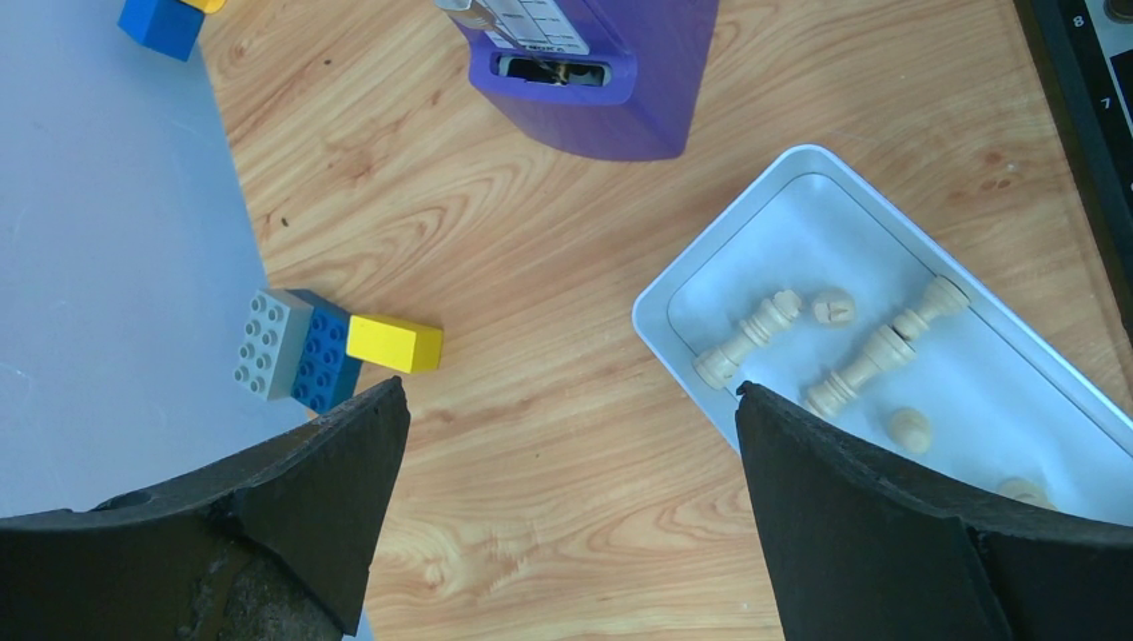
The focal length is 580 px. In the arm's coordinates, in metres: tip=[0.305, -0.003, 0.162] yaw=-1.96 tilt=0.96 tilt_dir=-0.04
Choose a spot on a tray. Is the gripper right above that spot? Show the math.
Tray: pixel (827, 229)
Spot straight below the gripper: (675, 368)
Error right in the picture ≈ 0.054 m
Error up in the picture ≈ 0.061 m
Picture right, in the arm's axes = (cos(yaw), sin(yaw)) = (cos(-1.96), sin(-1.96)) = (-0.379, -0.925)
Picture up, in the arm's axes = (-sin(yaw), cos(yaw)) = (0.925, -0.379)
Move = error right × picture right + error up × picture up = 0.054 × (-0.379, -0.925) + 0.061 × (0.925, -0.379) = (0.036, -0.073) m
Target = tip + move = (0.305, -0.003) + (0.036, -0.073) = (0.341, -0.076) m
Distance to move = √(0.036² + (-0.073)²) = 0.081 m
Lined up (within 0.02 m)? 0.081 ≥ 0.02, so no
